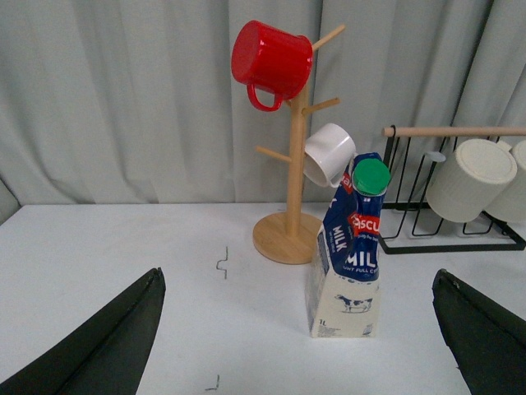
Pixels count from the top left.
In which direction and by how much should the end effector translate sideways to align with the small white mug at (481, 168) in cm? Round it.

26 cm right

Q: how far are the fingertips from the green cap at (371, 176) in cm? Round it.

Approx. 19 cm

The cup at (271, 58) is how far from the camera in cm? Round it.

Approx. 33 cm

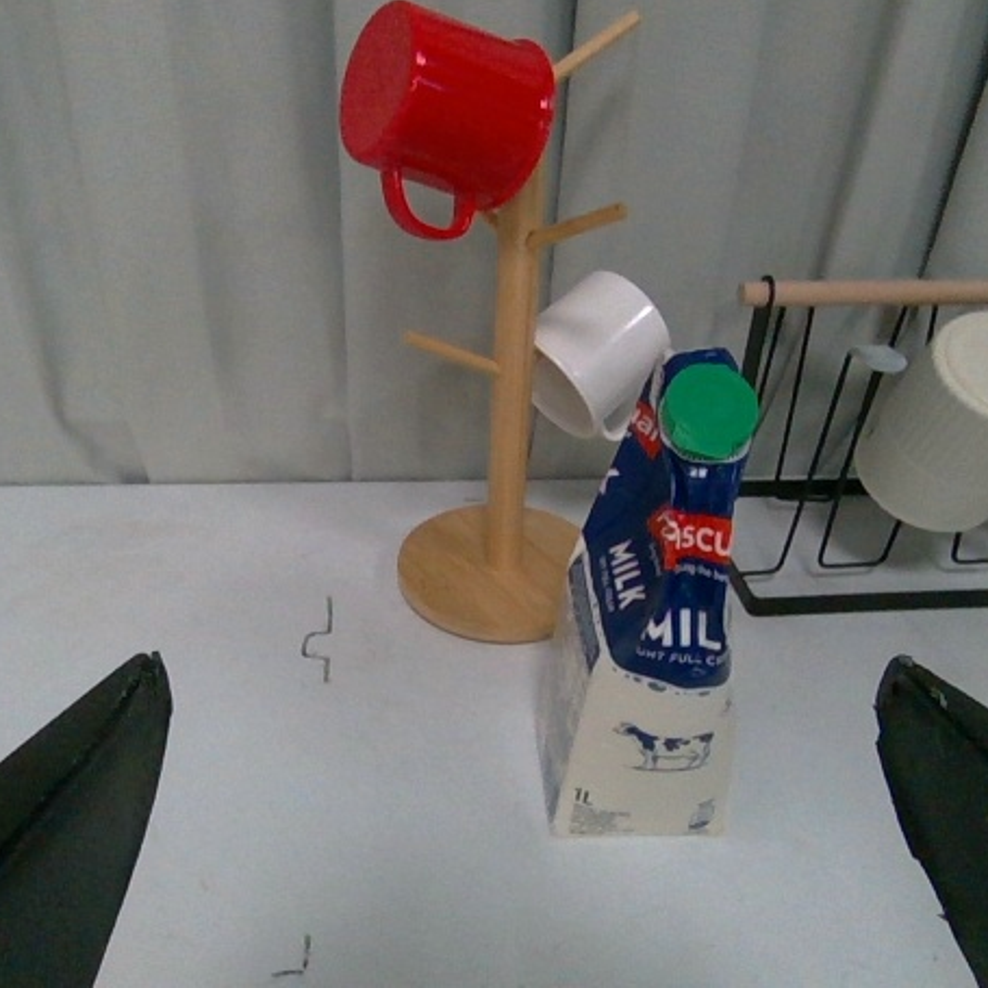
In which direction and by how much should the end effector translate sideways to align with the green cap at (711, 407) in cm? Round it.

8 cm right

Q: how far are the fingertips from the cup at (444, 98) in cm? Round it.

Approx. 29 cm

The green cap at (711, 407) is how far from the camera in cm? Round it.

Approx. 27 cm

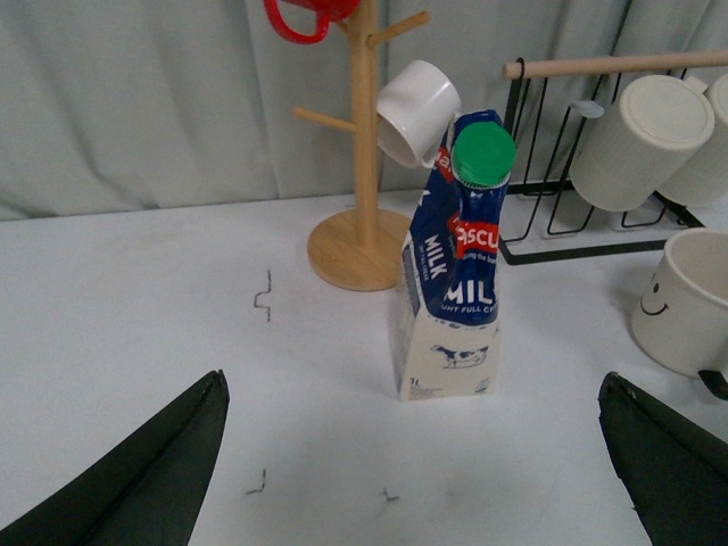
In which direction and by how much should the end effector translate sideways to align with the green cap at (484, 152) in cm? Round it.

5 cm right

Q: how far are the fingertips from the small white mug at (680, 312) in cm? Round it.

Approx. 32 cm

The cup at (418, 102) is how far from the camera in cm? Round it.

Approx. 38 cm

